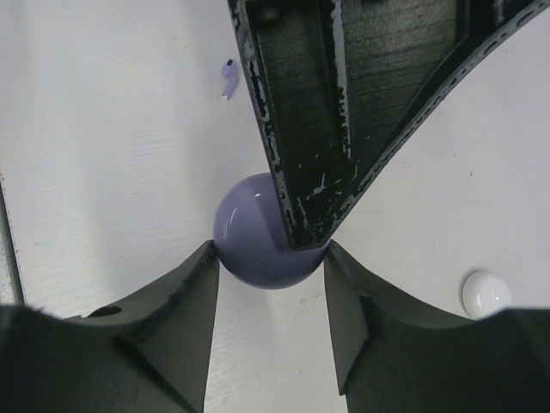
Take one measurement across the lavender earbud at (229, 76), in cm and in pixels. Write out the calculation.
Physical size ≈ 3.1 cm
Opposite edges: (229, 59), (229, 97)
Size in pixels = 97 - 59 = 38 px
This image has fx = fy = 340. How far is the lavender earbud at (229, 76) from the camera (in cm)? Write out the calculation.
Distance from the camera = focal length * physical size / size in pixels = 340 * 3.1 / 38 = 27.7 cm
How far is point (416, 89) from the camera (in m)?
0.094
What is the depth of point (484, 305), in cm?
31.2
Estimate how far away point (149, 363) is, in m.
0.061
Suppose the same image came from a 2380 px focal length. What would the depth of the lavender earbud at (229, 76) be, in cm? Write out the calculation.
Distance from the camera = focal length * physical size / size in pixels = 2380 * 3.1 / 38 = 194.2 cm
